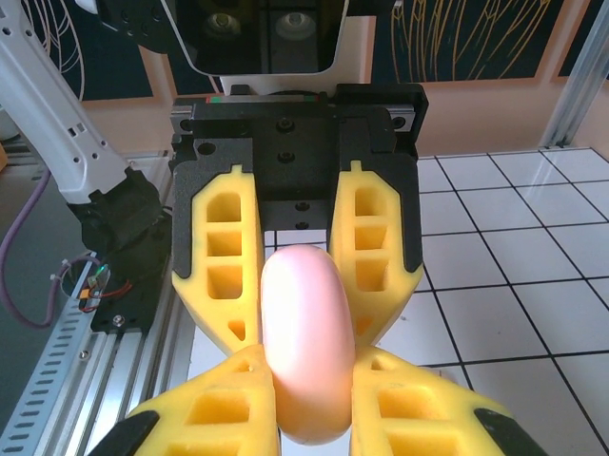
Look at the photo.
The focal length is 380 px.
What's the forward offset of the white floor tile near x=491, y=328 from the fingertips along the tool axis, in cm? Reply in plain English.
Looks like 27.3 centimetres.

On which side, left or right, of the fingers is the white floor tile near x=491, y=328? Reply in plain English.
From what I can see, right.

